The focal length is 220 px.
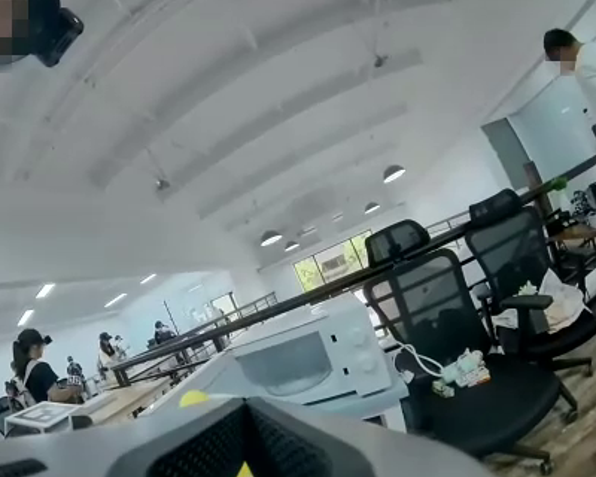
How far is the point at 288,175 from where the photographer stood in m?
5.125

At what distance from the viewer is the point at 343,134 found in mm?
4748

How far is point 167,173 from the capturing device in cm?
346.7

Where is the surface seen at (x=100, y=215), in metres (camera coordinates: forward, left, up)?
(2.519, 2.766, 0.474)

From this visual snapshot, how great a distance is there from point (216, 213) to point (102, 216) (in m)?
2.760

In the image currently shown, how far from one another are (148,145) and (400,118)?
4930mm

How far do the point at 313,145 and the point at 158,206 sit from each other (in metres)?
3.342

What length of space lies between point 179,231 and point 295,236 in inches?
119.57

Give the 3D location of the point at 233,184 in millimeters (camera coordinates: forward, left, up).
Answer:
(4760, 1348, 1201)

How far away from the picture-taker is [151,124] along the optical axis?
94.18 inches

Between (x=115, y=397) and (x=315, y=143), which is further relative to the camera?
(x=315, y=143)

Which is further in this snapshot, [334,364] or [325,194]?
[325,194]

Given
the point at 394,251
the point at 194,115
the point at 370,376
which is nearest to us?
the point at 370,376

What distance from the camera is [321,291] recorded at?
1448 millimetres

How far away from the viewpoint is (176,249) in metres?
3.927

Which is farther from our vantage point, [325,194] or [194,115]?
[325,194]

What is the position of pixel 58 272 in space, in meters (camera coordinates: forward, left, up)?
(1.620, 2.596, -0.231)

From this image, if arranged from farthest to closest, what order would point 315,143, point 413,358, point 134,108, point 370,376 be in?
point 315,143 > point 134,108 > point 413,358 > point 370,376

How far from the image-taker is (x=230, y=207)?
5.191 metres

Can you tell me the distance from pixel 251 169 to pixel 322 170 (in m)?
1.737

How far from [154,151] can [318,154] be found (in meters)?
3.201

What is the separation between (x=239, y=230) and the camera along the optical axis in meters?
5.920

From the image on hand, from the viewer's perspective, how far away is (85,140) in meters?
1.917
